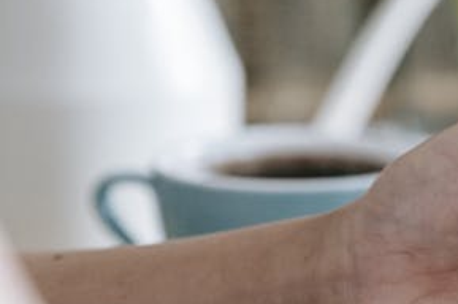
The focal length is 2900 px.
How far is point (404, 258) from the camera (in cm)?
91.2
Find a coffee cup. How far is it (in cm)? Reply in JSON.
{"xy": [248, 178], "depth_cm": 104.0}
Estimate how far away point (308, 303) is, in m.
0.917
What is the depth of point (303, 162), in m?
1.061
